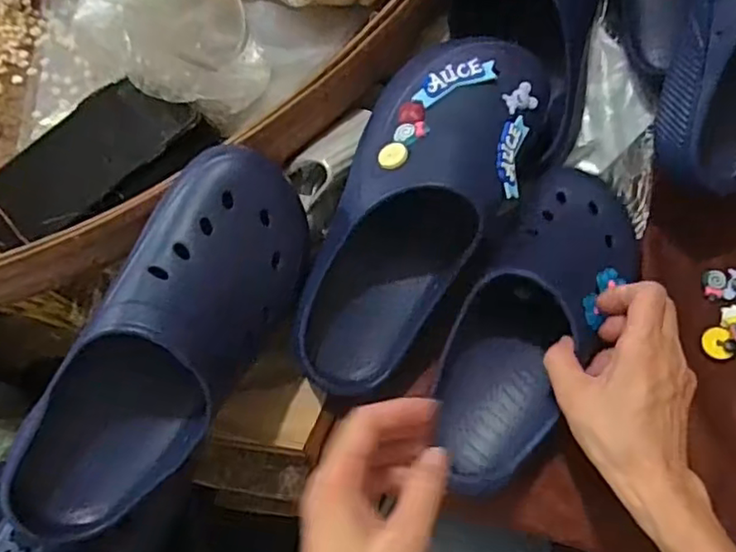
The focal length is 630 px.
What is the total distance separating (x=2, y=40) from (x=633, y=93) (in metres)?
0.608

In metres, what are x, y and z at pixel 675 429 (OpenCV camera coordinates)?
(0.180, 0.090, 0.354)

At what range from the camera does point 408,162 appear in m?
0.429

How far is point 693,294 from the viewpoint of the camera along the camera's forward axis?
0.485 m

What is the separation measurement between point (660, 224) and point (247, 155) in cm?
33.9

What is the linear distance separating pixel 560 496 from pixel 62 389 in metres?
0.340

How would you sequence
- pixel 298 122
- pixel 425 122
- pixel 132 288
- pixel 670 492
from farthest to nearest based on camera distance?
1. pixel 298 122
2. pixel 425 122
3. pixel 132 288
4. pixel 670 492

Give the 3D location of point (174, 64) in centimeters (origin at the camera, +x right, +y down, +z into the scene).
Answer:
(-15.1, -16.6, 50.4)

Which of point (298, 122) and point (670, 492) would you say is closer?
point (670, 492)

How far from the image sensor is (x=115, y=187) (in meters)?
0.532

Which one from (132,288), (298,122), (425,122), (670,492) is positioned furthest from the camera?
(298,122)

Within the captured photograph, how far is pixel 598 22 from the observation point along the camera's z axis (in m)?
0.516

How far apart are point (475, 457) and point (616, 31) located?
0.372m

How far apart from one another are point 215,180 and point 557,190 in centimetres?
25.3

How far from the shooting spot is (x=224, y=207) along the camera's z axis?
1.362ft

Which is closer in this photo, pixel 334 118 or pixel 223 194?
pixel 223 194

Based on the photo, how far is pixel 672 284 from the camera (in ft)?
1.620

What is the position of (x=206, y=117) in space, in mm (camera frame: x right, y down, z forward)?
(-137, -136, 548)

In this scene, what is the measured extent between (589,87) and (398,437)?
1.134 feet

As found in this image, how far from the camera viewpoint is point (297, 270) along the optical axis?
456 mm

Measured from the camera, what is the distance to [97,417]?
41.7 centimetres

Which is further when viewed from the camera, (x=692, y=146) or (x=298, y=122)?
(x=298, y=122)

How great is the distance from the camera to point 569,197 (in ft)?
1.558
